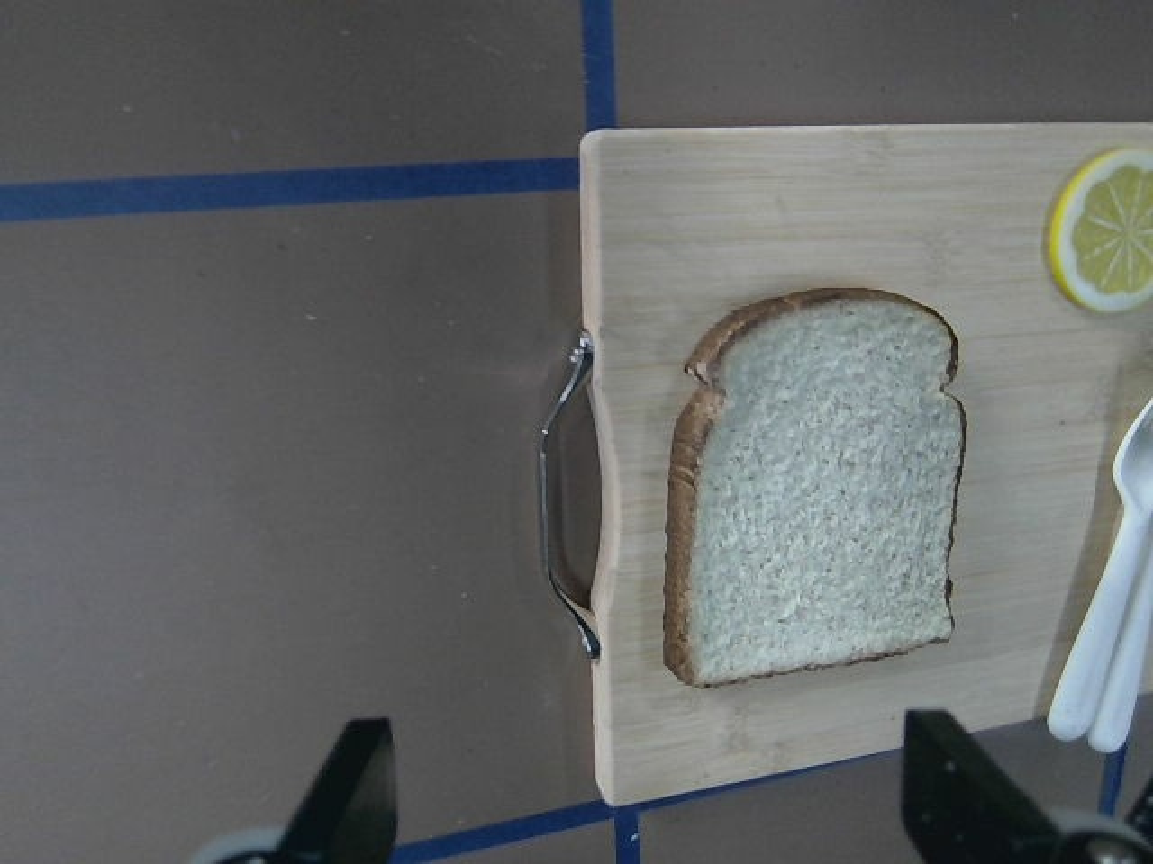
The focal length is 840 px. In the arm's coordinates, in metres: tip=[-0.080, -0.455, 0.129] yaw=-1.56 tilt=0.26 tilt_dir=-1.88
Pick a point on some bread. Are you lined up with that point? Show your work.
Bread: at (815, 468)
Where the gripper would land: (518, 530)
Offset right in the picture ≈ 0.097 m
Offset up in the picture ≈ 0.019 m
Picture right, in the arm's axes = (cos(yaw), sin(yaw)) = (cos(-1.56), sin(-1.56)) = (0.011, -1.000)
Picture up, in the arm's axes = (-sin(yaw), cos(yaw)) = (1.000, 0.011)
Move = offset right * picture right + offset up * picture up = 0.097 * (0.011, -1.000) + 0.019 * (1.000, 0.011) = (0.020, -0.097) m
Goal = tip + move = (-0.080, -0.455) + (0.020, -0.097) = (-0.060, -0.552) m
Distance to move = sqrt(0.020^2 + (-0.097)^2) = 0.099 m
Lined up (within 0.02 m)? 0.099 >= 0.02, so no
